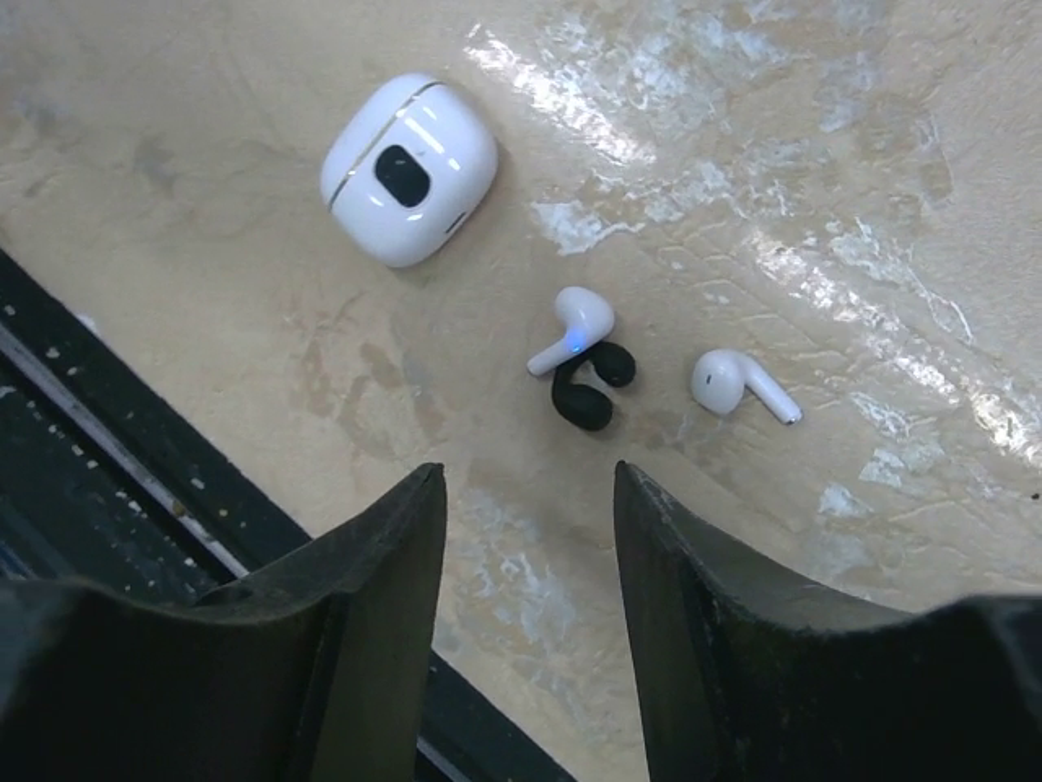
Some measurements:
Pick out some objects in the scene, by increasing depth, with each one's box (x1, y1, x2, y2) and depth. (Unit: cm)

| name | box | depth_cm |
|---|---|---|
| white earbud | [690, 349, 803, 425] | 17.6 |
| white earbud case | [321, 73, 498, 267] | 18.2 |
| white earbud | [528, 287, 615, 376] | 18.6 |
| black earbud | [552, 342, 637, 432] | 18.9 |

